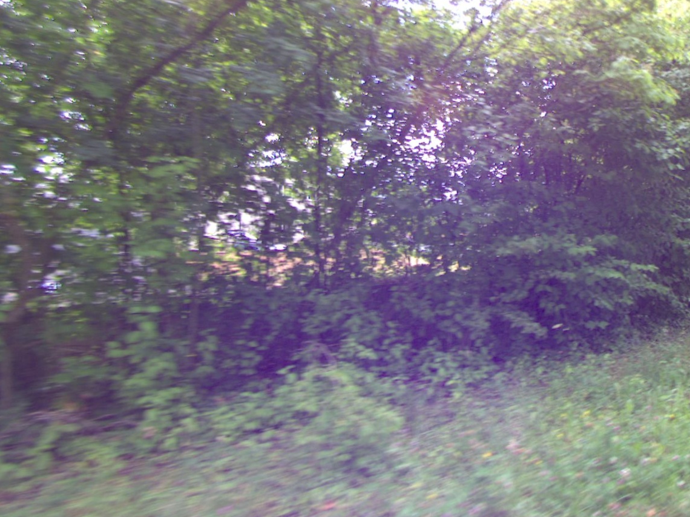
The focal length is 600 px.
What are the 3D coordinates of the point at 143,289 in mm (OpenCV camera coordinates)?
(-1394, 204, 4477)

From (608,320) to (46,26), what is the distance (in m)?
6.51

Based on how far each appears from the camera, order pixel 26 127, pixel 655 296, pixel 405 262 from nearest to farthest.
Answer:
pixel 26 127 → pixel 405 262 → pixel 655 296

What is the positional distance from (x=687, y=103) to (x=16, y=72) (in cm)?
644

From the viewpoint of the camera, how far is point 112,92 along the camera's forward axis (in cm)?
462

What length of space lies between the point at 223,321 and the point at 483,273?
2.45 m

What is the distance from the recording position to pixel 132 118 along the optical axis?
5.05 m

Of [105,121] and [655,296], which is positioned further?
[655,296]

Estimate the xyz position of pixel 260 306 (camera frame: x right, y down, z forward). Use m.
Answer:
(-0.64, 0.35, 4.88)

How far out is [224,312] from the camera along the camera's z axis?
5.27 meters

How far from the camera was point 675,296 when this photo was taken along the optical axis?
7045 millimetres

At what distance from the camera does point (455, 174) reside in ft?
18.8

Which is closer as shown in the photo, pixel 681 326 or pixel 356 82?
pixel 356 82

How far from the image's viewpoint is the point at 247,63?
3.99m

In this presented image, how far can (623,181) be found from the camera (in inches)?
240

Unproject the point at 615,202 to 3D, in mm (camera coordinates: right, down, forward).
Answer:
(2960, -583, 6249)

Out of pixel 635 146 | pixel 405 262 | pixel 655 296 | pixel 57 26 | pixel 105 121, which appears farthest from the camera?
pixel 655 296

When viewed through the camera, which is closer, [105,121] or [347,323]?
[105,121]

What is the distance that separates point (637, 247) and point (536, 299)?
1.38 m

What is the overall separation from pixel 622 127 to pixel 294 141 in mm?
3479

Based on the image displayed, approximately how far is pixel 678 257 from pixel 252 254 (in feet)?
19.6

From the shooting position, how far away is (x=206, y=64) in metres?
3.99

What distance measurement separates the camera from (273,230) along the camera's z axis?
556cm
